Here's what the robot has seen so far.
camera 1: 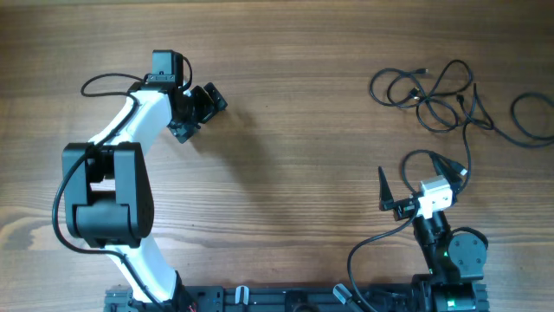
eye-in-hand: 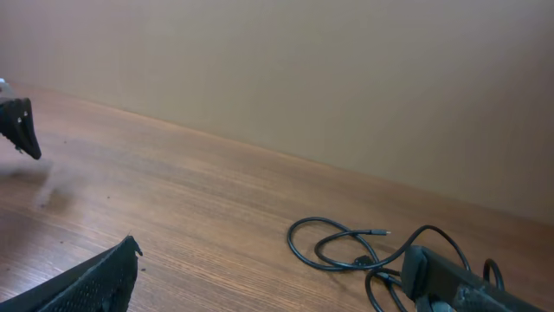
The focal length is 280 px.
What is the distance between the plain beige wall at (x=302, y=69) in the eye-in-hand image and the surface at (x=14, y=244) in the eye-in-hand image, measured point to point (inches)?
About 20.2 inches
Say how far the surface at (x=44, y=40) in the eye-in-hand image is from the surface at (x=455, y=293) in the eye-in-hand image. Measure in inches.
About 36.8 inches
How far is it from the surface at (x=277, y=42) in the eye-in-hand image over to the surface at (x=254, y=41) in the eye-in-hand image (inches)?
About 1.9 inches
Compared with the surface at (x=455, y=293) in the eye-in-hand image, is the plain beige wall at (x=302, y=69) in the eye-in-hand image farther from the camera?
Yes
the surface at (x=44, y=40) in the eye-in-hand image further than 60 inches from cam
No
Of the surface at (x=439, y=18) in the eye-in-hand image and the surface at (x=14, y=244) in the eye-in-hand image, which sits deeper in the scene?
The surface at (x=439, y=18) in the eye-in-hand image
